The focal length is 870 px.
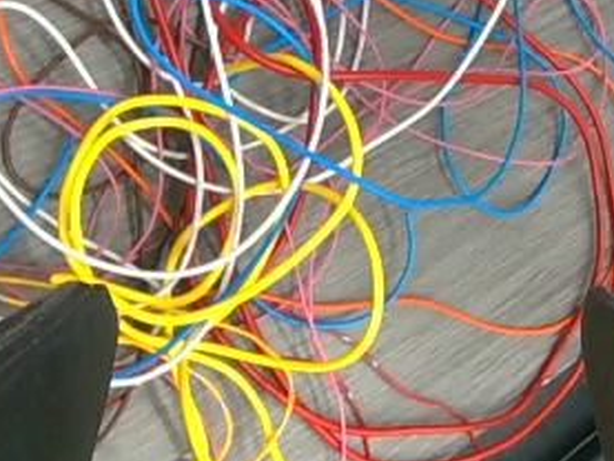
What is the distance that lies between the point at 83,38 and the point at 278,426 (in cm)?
13.8

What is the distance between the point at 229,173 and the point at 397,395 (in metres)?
0.104

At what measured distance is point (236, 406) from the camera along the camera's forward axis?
11.29 inches

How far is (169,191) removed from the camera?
0.881 ft

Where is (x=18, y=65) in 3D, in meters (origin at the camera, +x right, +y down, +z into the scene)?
(-0.080, -0.046, 0.247)

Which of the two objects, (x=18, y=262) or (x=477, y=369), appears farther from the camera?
(x=477, y=369)

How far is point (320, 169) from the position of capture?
0.951 ft

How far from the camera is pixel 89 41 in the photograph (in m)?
0.258

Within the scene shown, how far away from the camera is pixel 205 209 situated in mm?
271

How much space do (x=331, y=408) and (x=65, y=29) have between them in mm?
151

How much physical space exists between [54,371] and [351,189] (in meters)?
0.127

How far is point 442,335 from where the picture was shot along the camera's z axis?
1.052 feet

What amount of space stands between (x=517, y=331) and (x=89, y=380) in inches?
8.95

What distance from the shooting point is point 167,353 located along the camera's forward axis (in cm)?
23.9

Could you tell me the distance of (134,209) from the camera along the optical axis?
265 millimetres

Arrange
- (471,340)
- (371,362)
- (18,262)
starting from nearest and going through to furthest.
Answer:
(18,262) → (371,362) → (471,340)

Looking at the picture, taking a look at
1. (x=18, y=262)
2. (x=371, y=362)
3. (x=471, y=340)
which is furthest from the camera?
(x=471, y=340)

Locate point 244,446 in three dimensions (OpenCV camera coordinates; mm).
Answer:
(-20, 70, 289)

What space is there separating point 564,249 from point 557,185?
0.086 ft

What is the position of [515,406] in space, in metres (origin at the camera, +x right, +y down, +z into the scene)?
(0.080, 0.068, 0.332)

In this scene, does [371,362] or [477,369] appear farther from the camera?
[477,369]

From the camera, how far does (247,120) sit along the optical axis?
24.5cm
